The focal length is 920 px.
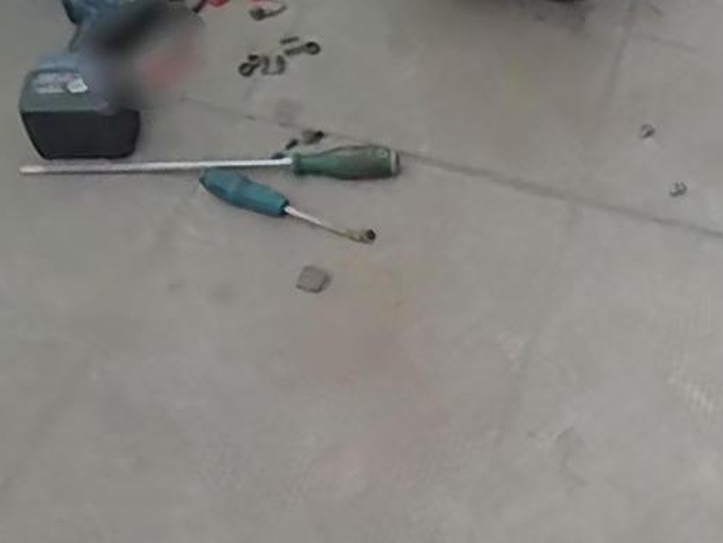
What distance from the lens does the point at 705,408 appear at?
84.4 centimetres

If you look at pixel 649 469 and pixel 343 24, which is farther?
pixel 343 24

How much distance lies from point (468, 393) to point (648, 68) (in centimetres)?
51.3

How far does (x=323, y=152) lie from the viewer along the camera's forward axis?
40.47 inches

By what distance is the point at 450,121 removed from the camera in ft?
3.621

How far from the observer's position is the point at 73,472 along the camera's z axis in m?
0.837

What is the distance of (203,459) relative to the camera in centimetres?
83.3

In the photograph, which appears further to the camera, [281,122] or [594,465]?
[281,122]

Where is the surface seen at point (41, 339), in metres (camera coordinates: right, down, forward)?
(-0.316, 0.067, 0.922)

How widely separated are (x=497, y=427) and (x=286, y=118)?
0.469m

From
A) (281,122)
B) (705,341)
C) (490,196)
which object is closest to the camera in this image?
(705,341)

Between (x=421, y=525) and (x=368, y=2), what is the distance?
67.4 cm

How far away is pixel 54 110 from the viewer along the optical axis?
986 millimetres

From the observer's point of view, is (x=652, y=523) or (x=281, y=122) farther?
(x=281, y=122)

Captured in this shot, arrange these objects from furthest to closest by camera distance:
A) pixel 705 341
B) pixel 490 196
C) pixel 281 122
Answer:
pixel 281 122, pixel 490 196, pixel 705 341

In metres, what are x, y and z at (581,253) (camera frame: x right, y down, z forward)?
(0.231, -0.019, 0.955)

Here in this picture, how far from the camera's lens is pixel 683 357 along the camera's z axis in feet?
2.857

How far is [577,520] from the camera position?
79.6 cm

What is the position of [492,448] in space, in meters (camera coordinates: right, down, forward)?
(0.118, 0.160, 0.826)

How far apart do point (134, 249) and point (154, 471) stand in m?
0.252

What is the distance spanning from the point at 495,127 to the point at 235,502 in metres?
0.545

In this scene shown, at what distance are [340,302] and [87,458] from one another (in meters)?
0.281

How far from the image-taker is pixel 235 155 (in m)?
1.056
